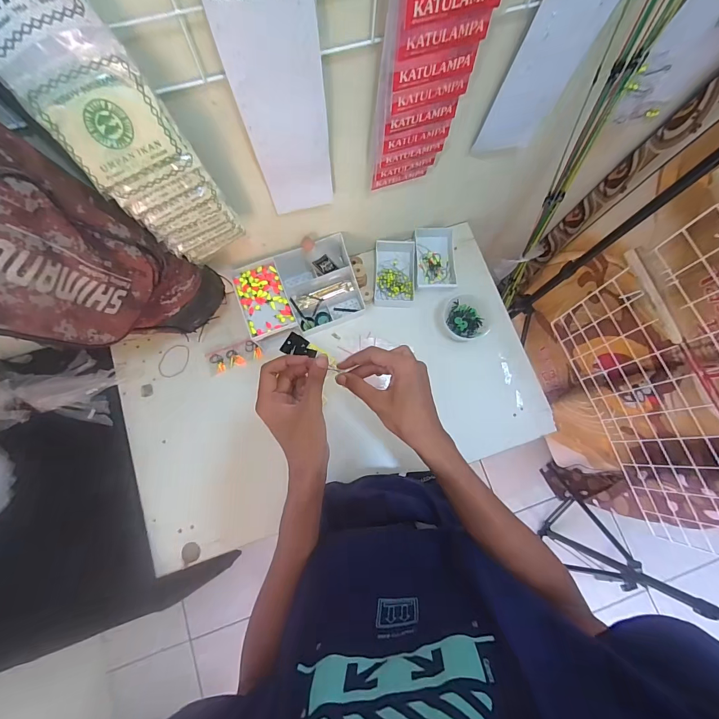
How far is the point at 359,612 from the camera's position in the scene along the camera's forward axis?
31.0 centimetres

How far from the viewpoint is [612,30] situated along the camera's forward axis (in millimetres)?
421

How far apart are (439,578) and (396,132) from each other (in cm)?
52.4

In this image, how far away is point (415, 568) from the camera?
346 mm

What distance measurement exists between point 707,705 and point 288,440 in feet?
1.119

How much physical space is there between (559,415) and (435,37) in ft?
3.719

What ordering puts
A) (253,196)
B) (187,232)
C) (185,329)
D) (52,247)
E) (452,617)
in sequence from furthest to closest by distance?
(185,329), (253,196), (187,232), (52,247), (452,617)

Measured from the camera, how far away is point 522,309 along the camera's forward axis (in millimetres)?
1045

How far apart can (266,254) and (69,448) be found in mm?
539

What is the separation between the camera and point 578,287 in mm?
1028

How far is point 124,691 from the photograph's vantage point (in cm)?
108.2

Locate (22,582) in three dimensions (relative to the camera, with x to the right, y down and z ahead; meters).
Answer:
(-0.621, 0.412, 0.649)

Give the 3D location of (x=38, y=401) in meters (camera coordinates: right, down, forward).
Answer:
(-0.603, 0.079, 0.662)

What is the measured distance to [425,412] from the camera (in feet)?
1.229

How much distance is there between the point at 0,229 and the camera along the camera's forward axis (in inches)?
11.45

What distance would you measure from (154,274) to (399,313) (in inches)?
18.16

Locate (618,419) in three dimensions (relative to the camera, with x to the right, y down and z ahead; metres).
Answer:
(0.660, 0.153, 0.896)

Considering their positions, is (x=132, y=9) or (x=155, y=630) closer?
(x=132, y=9)

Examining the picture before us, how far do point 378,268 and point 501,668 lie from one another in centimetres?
66.7

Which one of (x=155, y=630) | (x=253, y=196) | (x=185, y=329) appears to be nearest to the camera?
(x=253, y=196)

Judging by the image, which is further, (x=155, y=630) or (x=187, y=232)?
(x=155, y=630)

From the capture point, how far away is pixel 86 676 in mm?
1026

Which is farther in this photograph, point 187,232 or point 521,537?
point 187,232
